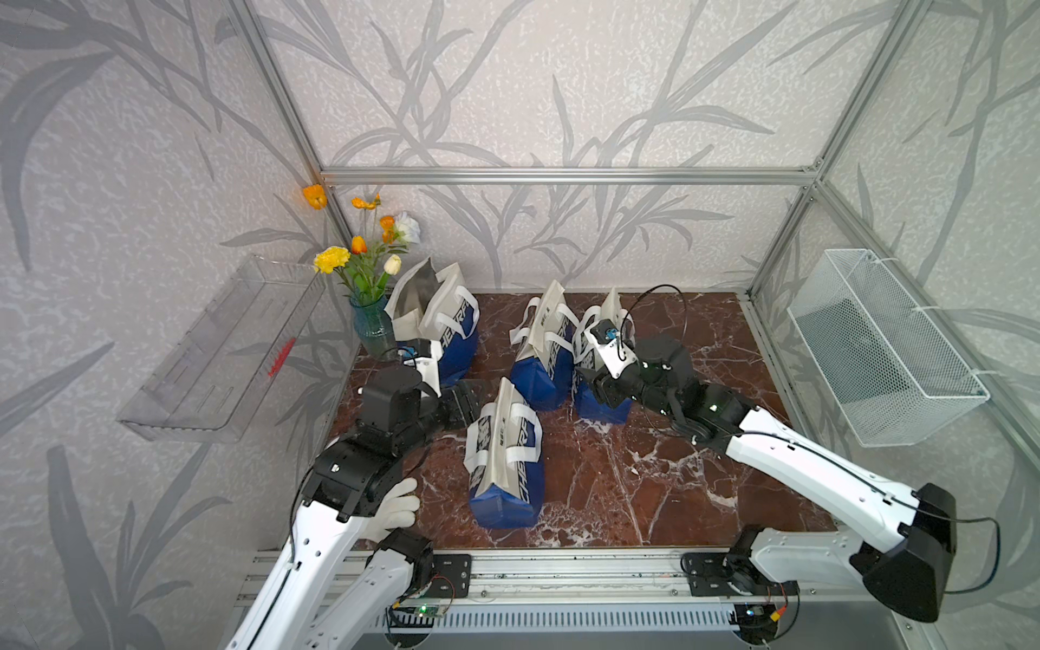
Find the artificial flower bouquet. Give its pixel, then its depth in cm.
(364, 268), 93.2 cm
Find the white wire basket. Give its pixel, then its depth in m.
(908, 391), 0.609 m
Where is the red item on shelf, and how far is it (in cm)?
(280, 359), 68.4 cm
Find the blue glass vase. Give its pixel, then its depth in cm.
(373, 324), 98.9 cm
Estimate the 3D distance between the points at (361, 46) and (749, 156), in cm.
87.6
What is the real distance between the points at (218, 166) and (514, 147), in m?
0.568
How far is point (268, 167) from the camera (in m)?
0.819
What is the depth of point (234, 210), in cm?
73.0
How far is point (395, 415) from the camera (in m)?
0.488
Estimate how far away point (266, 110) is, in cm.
80.8
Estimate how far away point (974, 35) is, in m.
0.637
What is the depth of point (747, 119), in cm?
88.8
